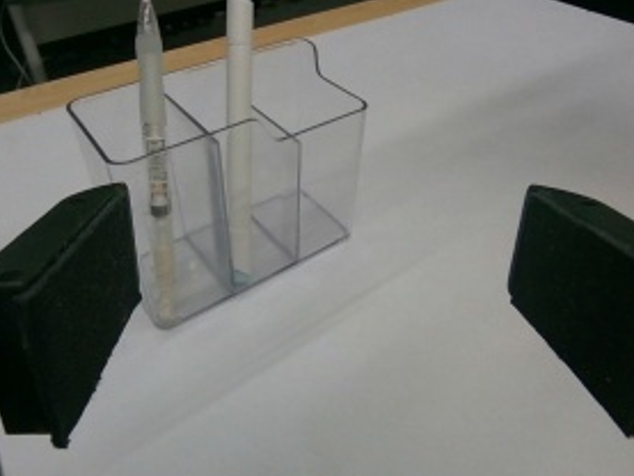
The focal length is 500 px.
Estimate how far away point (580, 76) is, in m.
0.457
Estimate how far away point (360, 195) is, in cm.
33.1
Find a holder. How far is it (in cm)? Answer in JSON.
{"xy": [175, 250], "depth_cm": 22.1}
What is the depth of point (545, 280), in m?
0.092
